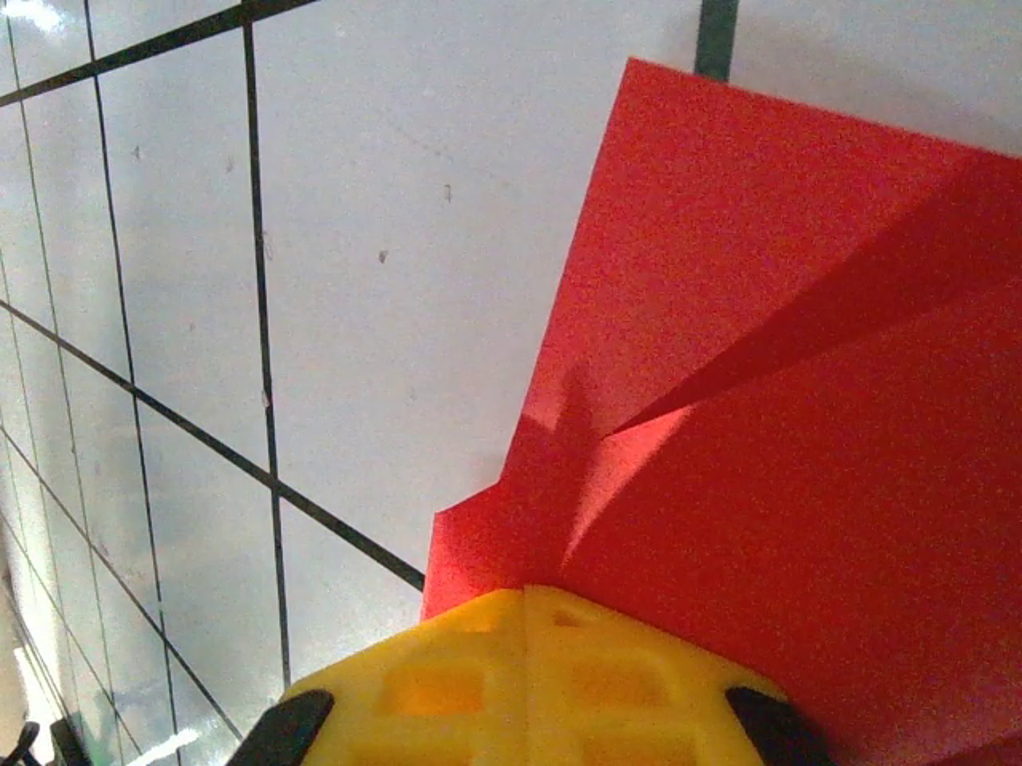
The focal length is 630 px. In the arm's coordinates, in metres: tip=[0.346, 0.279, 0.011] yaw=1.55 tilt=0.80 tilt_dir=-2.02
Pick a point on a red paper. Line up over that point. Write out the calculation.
Red paper: pixel (764, 458)
Going straight down, the gripper lands at: (524, 622)
Offset right in the picture ≈ 0.035 m
Offset up in the picture ≈ 0.032 m
Picture right, in the arm's axes = (cos(yaw), sin(yaw)) = (cos(1.55), sin(1.55)) = (0.021, 1.000)
Picture up, in the arm's axes = (-sin(yaw), cos(yaw)) = (-1.000, 0.021)
Move = offset right × picture right + offset up × picture up = 0.035 × (0.021, 1.000) + 0.032 × (-1.000, 0.021) = (-0.031, 0.036) m
New position = tip + move = (0.346, 0.279) + (-0.031, 0.036) = (0.315, 0.315) m
Distance to move = √((-0.031)² + 0.036²) = 0.048 m
Lined up already (within 0.02 m)? 0.048 ≥ 0.02, so no
